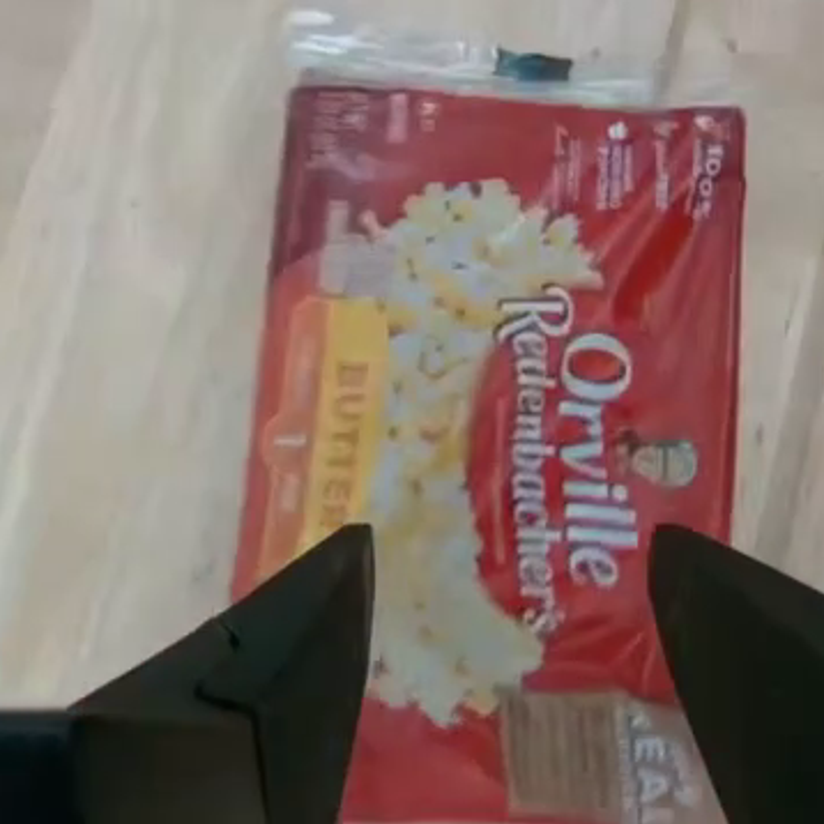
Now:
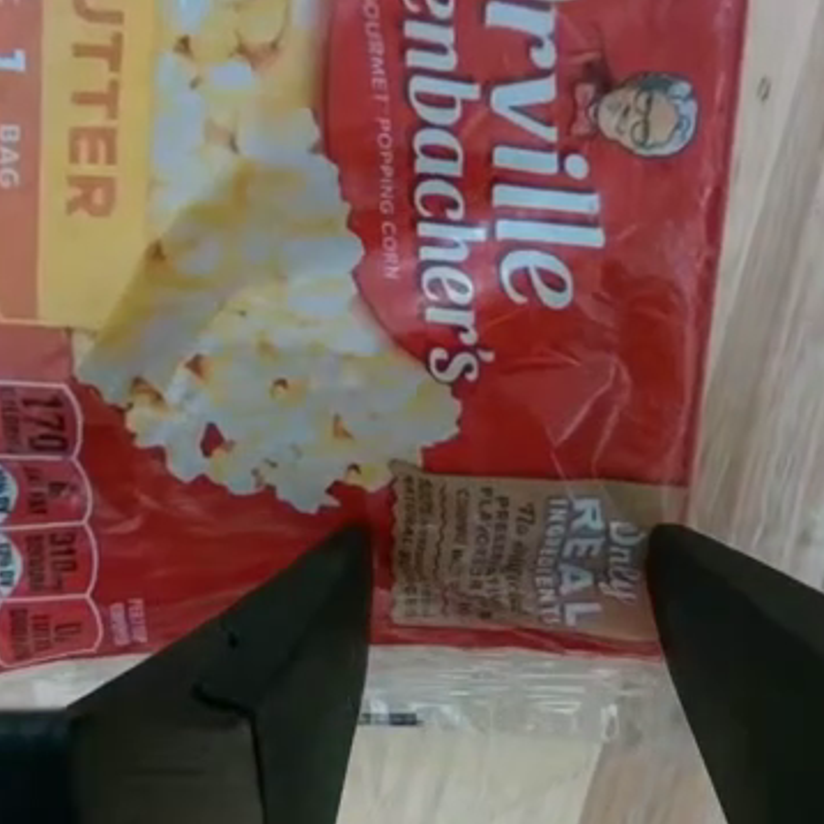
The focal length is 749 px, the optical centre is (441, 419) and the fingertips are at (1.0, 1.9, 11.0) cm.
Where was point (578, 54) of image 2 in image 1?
[617, 428]
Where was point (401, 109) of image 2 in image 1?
[507, 461]
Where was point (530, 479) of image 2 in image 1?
[596, 695]
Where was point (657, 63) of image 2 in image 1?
[669, 432]
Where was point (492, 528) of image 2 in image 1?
[585, 746]
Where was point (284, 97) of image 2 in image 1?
[446, 459]
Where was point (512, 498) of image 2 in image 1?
[588, 716]
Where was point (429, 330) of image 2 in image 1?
[523, 599]
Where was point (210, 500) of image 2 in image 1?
[374, 718]
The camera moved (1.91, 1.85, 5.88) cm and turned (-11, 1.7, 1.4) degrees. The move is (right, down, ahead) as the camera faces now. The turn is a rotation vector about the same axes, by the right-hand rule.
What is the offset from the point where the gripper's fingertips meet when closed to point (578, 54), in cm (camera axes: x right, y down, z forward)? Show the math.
Same point in image 1: (617, 428)
Lens distortion: small
Without the rotation = (617, 428) rotated by (11, -1.7, -1.4) degrees = (595, 279)
Disparity in y = 279 − 54 = 225 px
Pixels from centre = 279 − 419 = -140 px
Depth = (focal length × move down − pixels from centre × move ahead) ÷ disparity = (749 × 1.85 − (-140) × 5.88) ÷ 225 = (1385.65 − (-823.2)) ÷ 225 = 2208.85 ÷ 225 = 9.8 cm
Right of the camera = (x − centre x) × depth ÷ focal length = (578 − 441) × 9.8 ÷ 749 = 1.8 cm
Down from the camera = (y − centre y) × depth ÷ focal length = (54 − 419) × 9.8 ÷ 749 = -4.8 cm
From the fingertips = (right, down, depth) − fingertips = (1.8, -4.8, 9.8) − (1.0, 1.9, 11.0) = (0.8, -6.7, -1.2) cm
Is that point where the fingertips would close? no
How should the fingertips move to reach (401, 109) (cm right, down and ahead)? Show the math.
Same point in image 1: (507, 461)
Lens distortion: small
Without the rotation = (507, 461) rotated by (11, -1.7, -1.4) degrees = (484, 315)
Disparity in y = 315 − 109 = 206 px
Pixels from centre = 315 − 419 = -104 px
Depth = (focal length × move down − pixels from centre × move ahead) ÷ disparity = (749 × 1.85 − (-104) × 5.88) ÷ 206 = (1385.65 − (-611.52)) ÷ 206 = 1997.17 ÷ 206 = 9.7 cm
Right of the camera = (x − centre x) × depth ÷ focal length = (401 − 441) × 9.7 ÷ 749 = -0.5 cm
Down from the camera = (y − centre y) × depth ÷ focal length = (109 − 419) × 9.7 ÷ 749 = -4.0 cm
From the fingertips = (right, down, depth) − fingertips = (-0.5, -4.0, 9.7) − (1.0, 1.9, 11.0) = (-1.5, -5.9, -1.3) cm
Is that point where the fingertips would close? no
